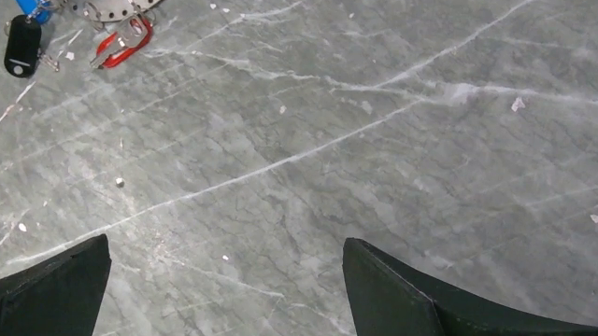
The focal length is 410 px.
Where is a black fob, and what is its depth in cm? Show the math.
Position in the image: (21, 58)
Endpoints: (18, 77), (28, 18)
Apparent size = √((28 − 18)² + (77 − 18)²) = 60 px
Actual size ≈ 4.7 cm
Depth = focal length × actual size ÷ apparent size = 410 × 4.7 ÷ 60 = 32.1 cm
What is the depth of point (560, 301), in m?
0.228
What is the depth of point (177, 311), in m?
0.288
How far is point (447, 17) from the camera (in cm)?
25.1
